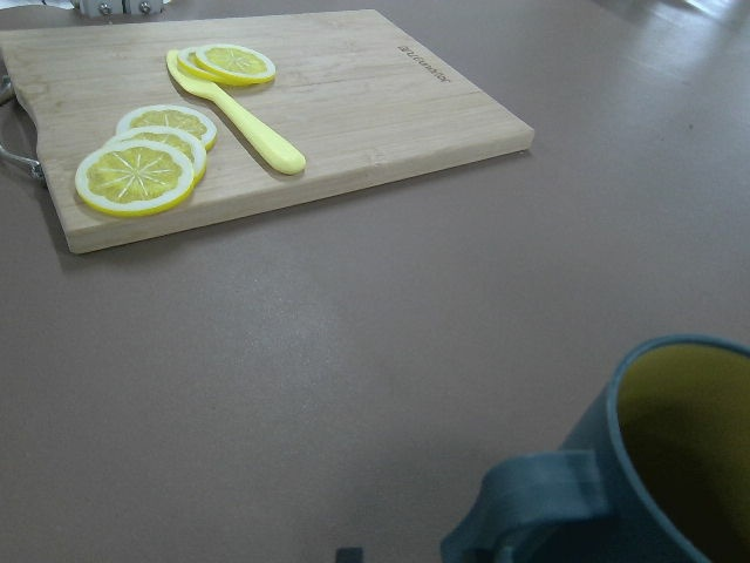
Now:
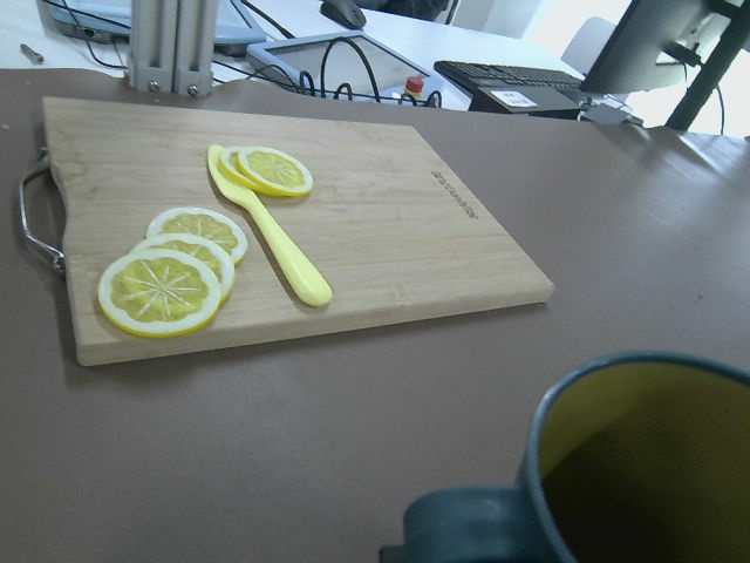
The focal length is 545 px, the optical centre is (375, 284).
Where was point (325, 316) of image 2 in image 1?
[302, 182]
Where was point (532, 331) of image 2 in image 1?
[517, 176]
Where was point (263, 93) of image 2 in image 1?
[216, 2]
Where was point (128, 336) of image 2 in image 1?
[110, 218]
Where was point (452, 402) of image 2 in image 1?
[441, 245]
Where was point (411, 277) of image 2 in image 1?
[386, 140]
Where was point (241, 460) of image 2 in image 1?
[239, 312]
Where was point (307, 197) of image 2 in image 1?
[272, 84]
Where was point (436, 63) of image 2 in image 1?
out of view
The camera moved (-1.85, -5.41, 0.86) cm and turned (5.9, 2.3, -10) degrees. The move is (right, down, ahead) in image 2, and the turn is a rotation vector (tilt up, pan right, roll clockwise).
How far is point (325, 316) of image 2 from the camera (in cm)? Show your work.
In image 1: (302, 182)
Lens distortion: small
Without the rotation = (302, 182) rotated by (-5.9, -2.3, 10) degrees = (295, 226)
Disparity in y = 226 - 316 = -90 px
Pixels from centre = 226 - 284 = -58 px
Depth = (focal length · move down - pixels from centre · move ahead) / disparity = (545 · (-5.41) - (-58) · 0.86) / (-90) = (-2948.45 - (-49.88)) / (-90) = -2898.57 / (-90) = 32.2 cm
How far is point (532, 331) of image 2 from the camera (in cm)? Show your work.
In image 1: (517, 176)
Lens distortion: small
Without the rotation = (517, 176) rotated by (-5.9, -2.3, 10) degrees = (504, 258)
Disparity in y = 258 - 331 = -73 px
Pixels from centre = 258 - 284 = -26 px
Depth = (focal length · move down - pixels from centre · move ahead) / disparity = (545 · (-5.41) - (-26) · 0.86) / (-73) = (-2948.45 - (-22.36)) / (-73) = -2926.09 / (-73) = 40.1 cm
